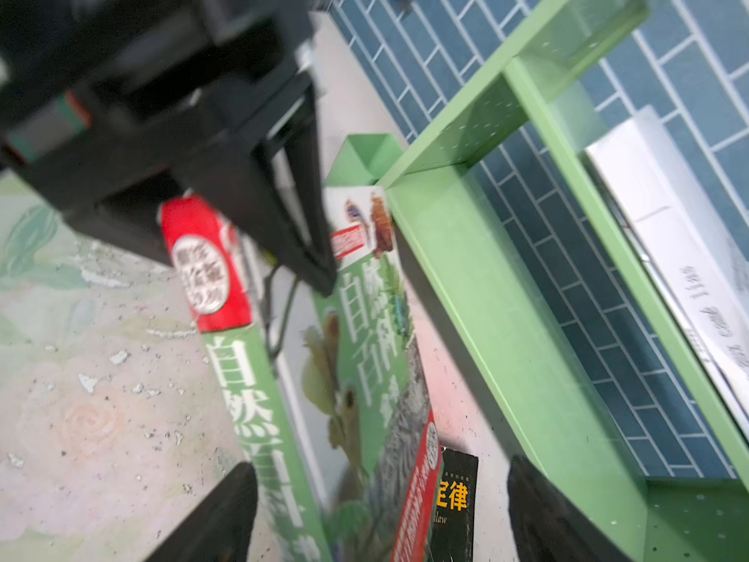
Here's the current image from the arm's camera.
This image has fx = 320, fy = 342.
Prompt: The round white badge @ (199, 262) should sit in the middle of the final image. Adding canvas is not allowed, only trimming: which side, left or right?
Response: right

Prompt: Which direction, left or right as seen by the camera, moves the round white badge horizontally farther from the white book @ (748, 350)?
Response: left

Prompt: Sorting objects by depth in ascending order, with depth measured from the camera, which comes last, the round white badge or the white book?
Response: the white book

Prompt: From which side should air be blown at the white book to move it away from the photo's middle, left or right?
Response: left

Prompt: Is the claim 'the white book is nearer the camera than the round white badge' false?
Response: yes

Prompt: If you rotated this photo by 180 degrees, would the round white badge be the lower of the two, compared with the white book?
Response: yes

